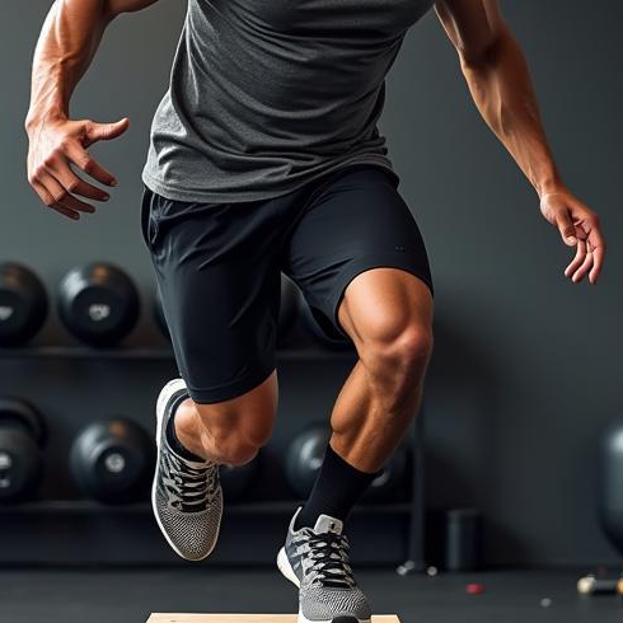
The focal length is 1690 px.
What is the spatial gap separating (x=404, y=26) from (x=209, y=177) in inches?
14.9

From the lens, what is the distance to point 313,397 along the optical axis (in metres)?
6.35

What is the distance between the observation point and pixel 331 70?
256 cm

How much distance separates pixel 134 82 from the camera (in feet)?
21.2

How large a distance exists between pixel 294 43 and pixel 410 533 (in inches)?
156

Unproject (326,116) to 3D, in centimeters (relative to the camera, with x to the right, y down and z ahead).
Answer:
(2, -30, 259)

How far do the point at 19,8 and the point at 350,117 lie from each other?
4.11m

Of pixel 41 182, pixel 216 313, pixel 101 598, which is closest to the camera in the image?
pixel 41 182

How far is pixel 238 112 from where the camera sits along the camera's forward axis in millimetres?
2597

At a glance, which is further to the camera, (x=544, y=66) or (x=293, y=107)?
(x=544, y=66)

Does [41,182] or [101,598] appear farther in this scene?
[101,598]

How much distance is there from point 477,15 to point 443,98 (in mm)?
3830

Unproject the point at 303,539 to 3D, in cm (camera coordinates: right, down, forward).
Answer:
(-1, 35, 258)

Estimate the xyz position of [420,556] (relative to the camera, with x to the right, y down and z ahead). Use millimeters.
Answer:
(391, 881, 6133)

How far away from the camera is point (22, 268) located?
603 centimetres

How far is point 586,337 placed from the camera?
649 centimetres

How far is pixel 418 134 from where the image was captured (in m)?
6.48

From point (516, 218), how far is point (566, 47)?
685 millimetres

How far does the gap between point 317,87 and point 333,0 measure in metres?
0.14

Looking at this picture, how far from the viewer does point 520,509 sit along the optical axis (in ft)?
21.2

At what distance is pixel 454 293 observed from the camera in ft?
21.2

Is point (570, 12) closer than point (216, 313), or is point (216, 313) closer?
point (216, 313)

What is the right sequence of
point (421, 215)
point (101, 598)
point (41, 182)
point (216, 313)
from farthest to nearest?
point (421, 215) > point (101, 598) > point (216, 313) > point (41, 182)
